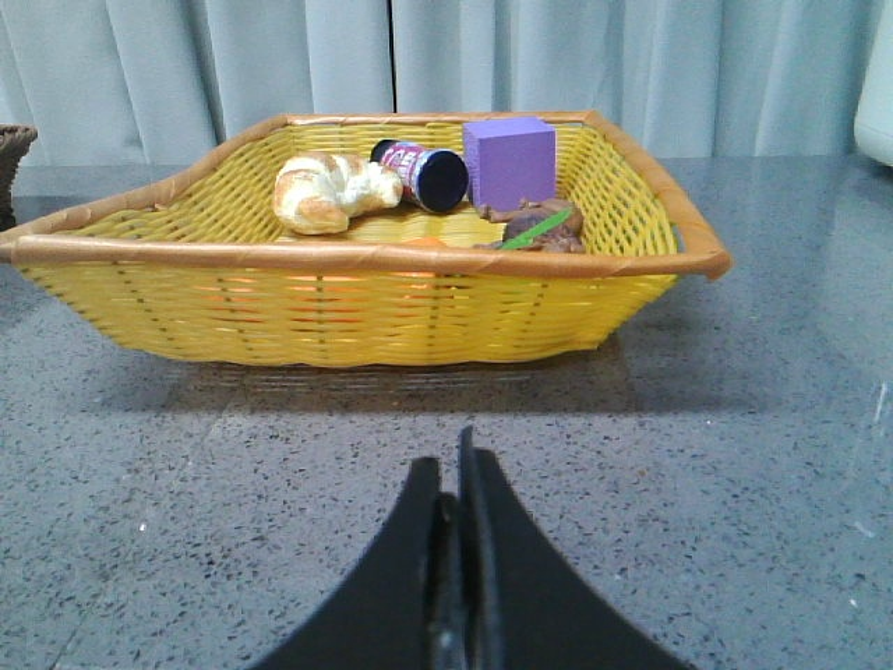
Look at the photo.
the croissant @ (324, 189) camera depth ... 48.0 centimeters
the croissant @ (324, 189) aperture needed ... 9.2 centimeters
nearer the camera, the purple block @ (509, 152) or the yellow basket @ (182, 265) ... The yellow basket
